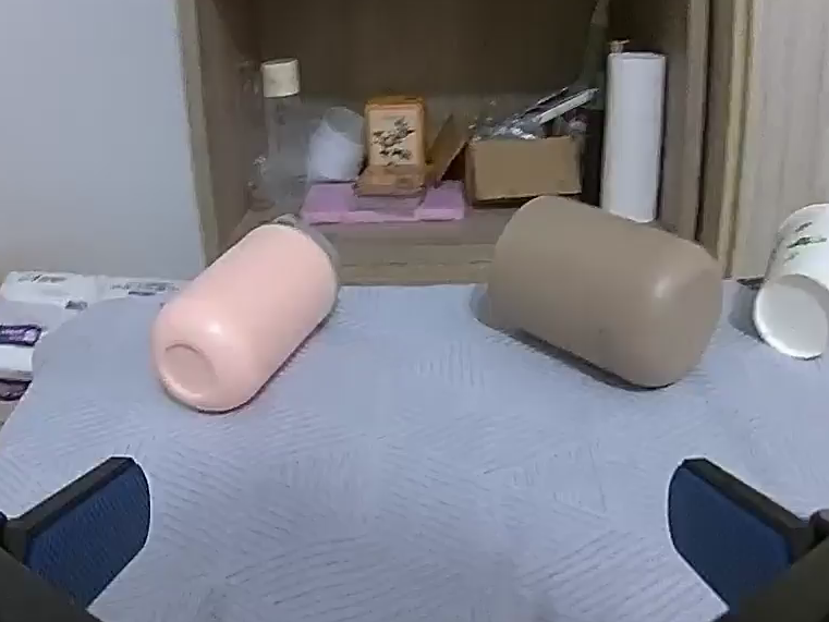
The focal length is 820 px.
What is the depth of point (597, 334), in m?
0.38
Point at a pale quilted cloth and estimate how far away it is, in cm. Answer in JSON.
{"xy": [413, 475], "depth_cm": 33.1}
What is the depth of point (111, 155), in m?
1.10
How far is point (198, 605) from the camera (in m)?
0.26
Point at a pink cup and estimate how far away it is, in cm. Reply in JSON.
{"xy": [242, 321], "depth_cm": 36.6}
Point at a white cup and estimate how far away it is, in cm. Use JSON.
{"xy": [820, 280], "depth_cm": 38.2}
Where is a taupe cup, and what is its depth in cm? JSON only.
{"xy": [601, 289], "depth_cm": 37.4}
